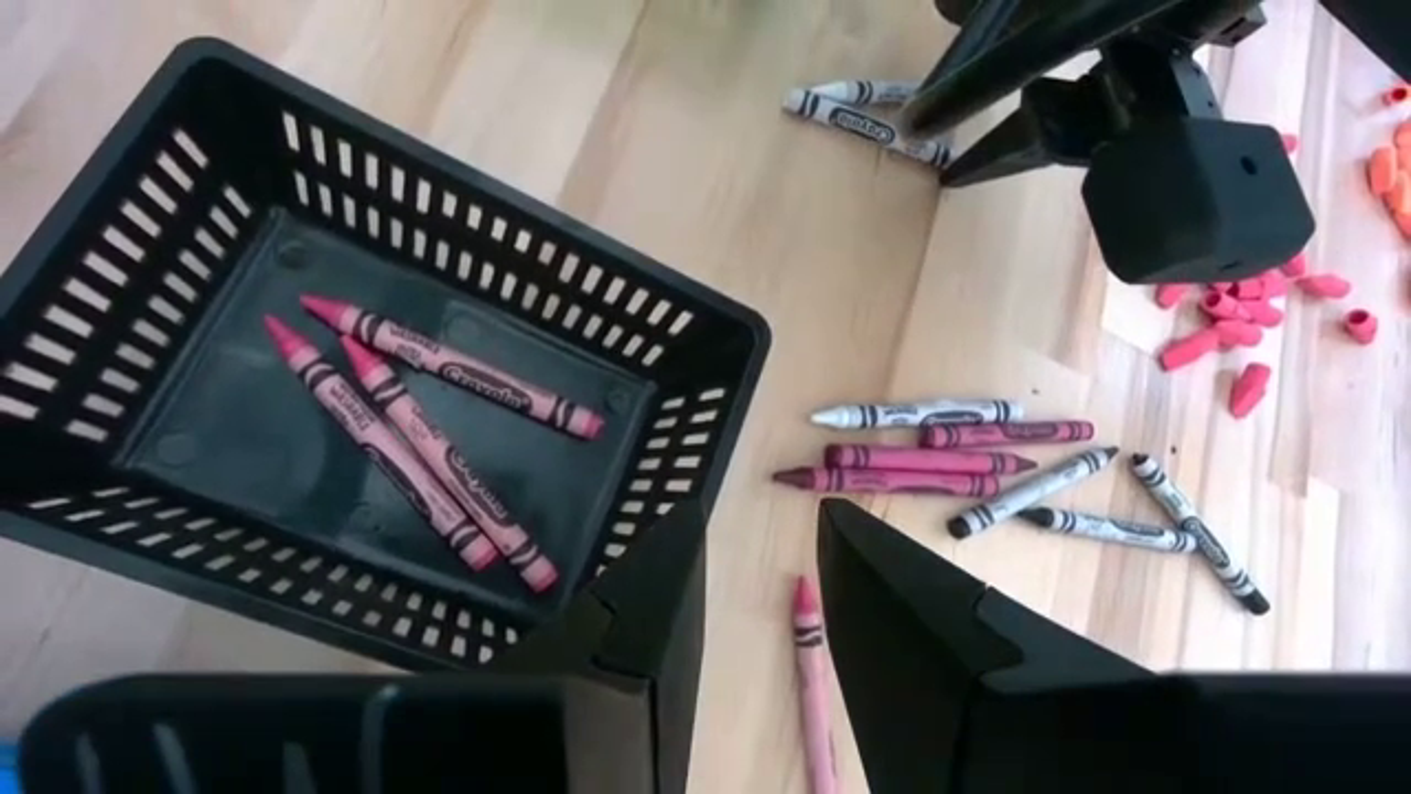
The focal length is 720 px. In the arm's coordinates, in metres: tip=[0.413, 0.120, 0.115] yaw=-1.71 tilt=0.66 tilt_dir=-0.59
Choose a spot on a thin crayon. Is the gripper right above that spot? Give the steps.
Thin crayon: pixel (1149, 473)
Going straight down, the gripper lands at: (605, 544)
Gap right in the picture ≈ 0.231 m
Gap up in the picture ≈ 0.033 m
Picture right, in the arm's axes = (cos(yaw), sin(yaw)) = (cos(-1.71), sin(-1.71)) = (-0.139, -0.990)
Picture up, in the arm's axes = (-sin(yaw), cos(yaw)) = (0.990, -0.139)
Move = gap right × picture right + gap up × picture up = 0.231 × (-0.139, -0.990) + 0.033 × (0.990, -0.139) = (0.001, -0.233) m
Target = tip + move = (0.413, 0.120) + (0.001, -0.233) = (0.414, -0.113) m
Distance to move = √(0.001² + (-0.233)²) = 0.233 m
Lined up (within 0.02 m)? 0.233 ≥ 0.02, so no
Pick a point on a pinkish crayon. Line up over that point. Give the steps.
Pinkish crayon: pixel (464, 371)
Going straight down, the gripper lands at: (605, 544)
Gap right in the picture ≈ -0.045 m
Gap up in the picture ≈ 0.049 m
Picture right, in the arm's axes = (cos(yaw), sin(yaw)) = (cos(-1.71), sin(-1.71)) = (-0.139, -0.990)
Picture up, in the arm's axes = (-sin(yaw), cos(yaw)) = (0.990, -0.139)
Move = gap right × picture right + gap up × picture up = -0.045 × (-0.139, -0.990) + 0.049 × (0.990, -0.139) = (0.055, 0.038) m
Target = tip + move = (0.413, 0.120) + (0.055, 0.038) = (0.468, 0.158) m
Distance to move = √(0.055² + 0.038²) = 0.067 m
Already lined up (within 0.02 m)? 0.067 ≥ 0.02, so no
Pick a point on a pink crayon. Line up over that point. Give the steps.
Pink crayon: pixel (380, 382)
Going straight down, the gripper lands at: (605, 544)
Gap right in the picture ≈ -0.068 m
Gap up in the picture ≈ 0.043 m
Picture right, in the arm's axes = (cos(yaw), sin(yaw)) = (cos(-1.71), sin(-1.71)) = (-0.139, -0.990)
Picture up, in the arm's axes = (-sin(yaw), cos(yaw)) = (0.990, -0.139)
Move = gap right × picture right + gap up × picture up = -0.068 × (-0.139, -0.990) + 0.043 × (0.990, -0.139) = (0.052, 0.061) m
Target = tip + move = (0.413, 0.120) + (0.052, 0.061) = (0.465, 0.181) m
Distance to move = √(0.052² + 0.061²) = 0.080 m
Already lined up (within 0.02 m)? 0.080 ≥ 0.02, so no
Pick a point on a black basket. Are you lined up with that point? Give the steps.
Black basket: pixel (252, 199)
Going straight down, the gripper lands at: (605, 544)
Gap right in the picture ≈ -0.106 m
Gap up in the picture ≈ 0.091 m
Picture right, in the arm's axes = (cos(yaw), sin(yaw)) = (cos(-1.71), sin(-1.71)) = (-0.139, -0.990)
Picture up, in the arm's axes = (-sin(yaw), cos(yaw)) = (0.990, -0.139)
Move = gap right × picture right + gap up × picture up = -0.106 × (-0.139, -0.990) + 0.091 × (0.990, -0.139) = (0.105, 0.092) m
Target = tip + move = (0.413, 0.120) + (0.105, 0.092) = (0.518, 0.212) m
Distance to move = √(0.105² + 0.092²) = 0.140 m
Lined up (within 0.02 m)? 0.140 ≥ 0.02, so no
